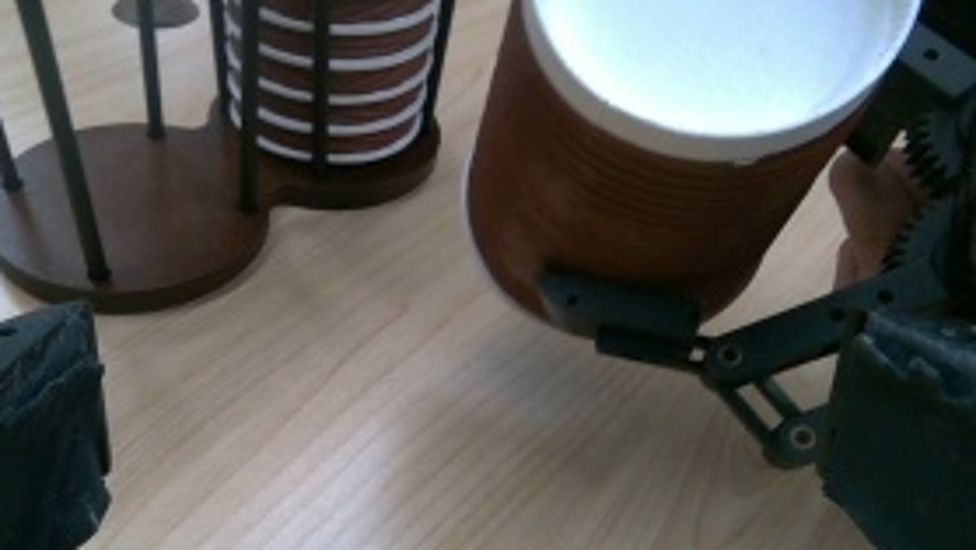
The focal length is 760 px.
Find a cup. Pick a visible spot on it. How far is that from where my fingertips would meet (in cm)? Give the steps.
Where the fingertips would meet: at (452, 332), depth ≈ 11.2 cm
Cup: at (711, 15), depth ≈ 13.6 cm
Ahead = object depth − fingertip depth = 13.6 − 11.2 = 2.4 cm
Right of the fingertips ≈ 4.9 cm
Down from the fingertips ≈ -5.7 cm
Distance = √(ahead² + right² + down²) = √(2.4² + 4.9² + (-5.7)²) = 7.9 cm
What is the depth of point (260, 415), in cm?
24.5
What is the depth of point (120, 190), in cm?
29.9
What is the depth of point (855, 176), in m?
0.210
